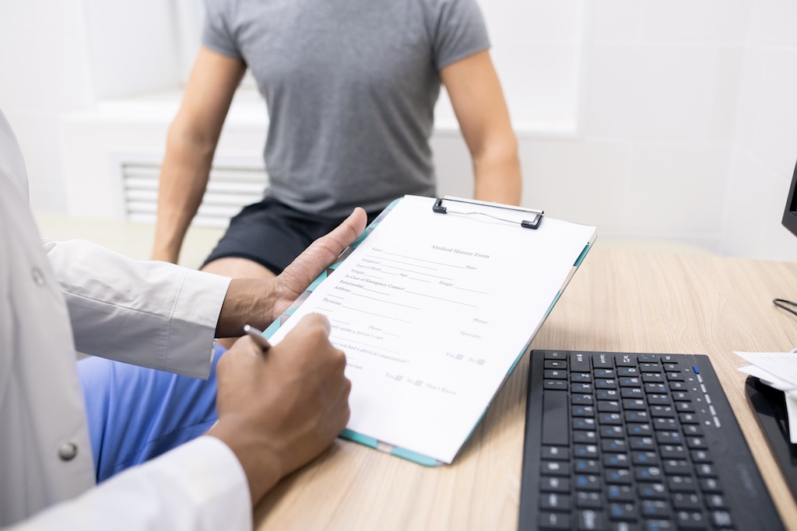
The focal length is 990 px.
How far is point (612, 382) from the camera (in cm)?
91.1
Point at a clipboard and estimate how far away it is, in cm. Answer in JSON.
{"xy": [436, 220], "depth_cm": 104.8}
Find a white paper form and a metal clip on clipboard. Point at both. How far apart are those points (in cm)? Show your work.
White paper form: pixel (440, 318), depth ≈ 94.5 cm
Metal clip on clipboard: pixel (493, 205), depth ≈ 105.8 cm
Offset in the image plane ≈ 12.9 cm
Depth offset = 105.8 − 94.5 = 11.3 cm
Straight-line distance = √(offset in the image plane² + depth offset²) = √(12.9² + 11.3²) = 17.1 cm
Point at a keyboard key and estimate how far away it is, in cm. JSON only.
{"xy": [555, 419], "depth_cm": 86.9}
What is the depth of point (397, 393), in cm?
89.1
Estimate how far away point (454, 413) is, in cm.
86.8
